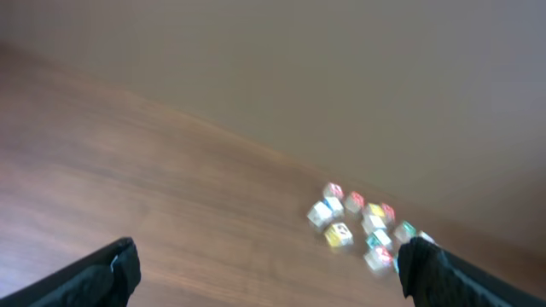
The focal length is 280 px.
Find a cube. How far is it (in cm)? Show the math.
Pixel: (338, 234)
Edge pixels: (326, 238), (350, 232)
Apparent size = sqrt((350 - 326)^2 + (238 - 232)^2) = 25 px
Physical size ≈ 4.4 cm
Distance from the camera = focal length * physical size / apparent size = 280 * 4.4 / 25 = 49.3 cm
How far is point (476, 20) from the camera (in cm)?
49.3
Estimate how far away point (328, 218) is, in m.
0.539
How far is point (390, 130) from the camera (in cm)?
62.7
